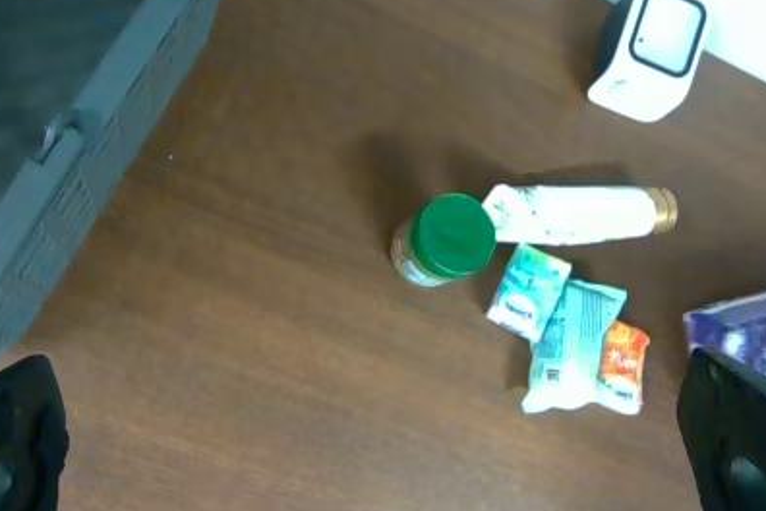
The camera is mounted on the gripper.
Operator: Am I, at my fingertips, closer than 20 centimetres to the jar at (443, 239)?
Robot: no
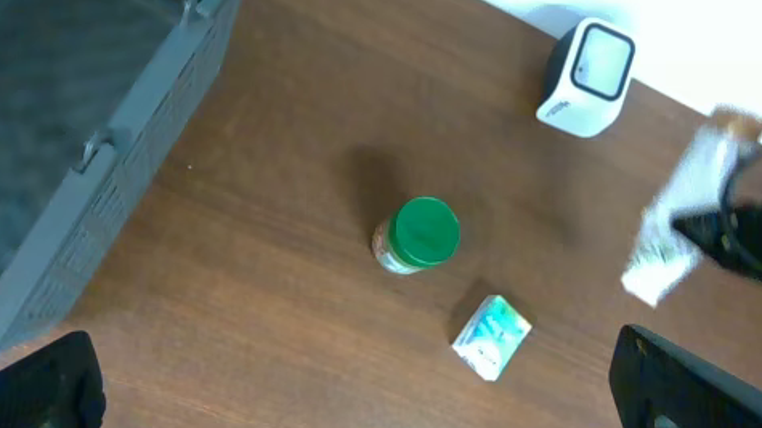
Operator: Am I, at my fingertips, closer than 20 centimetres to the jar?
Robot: no
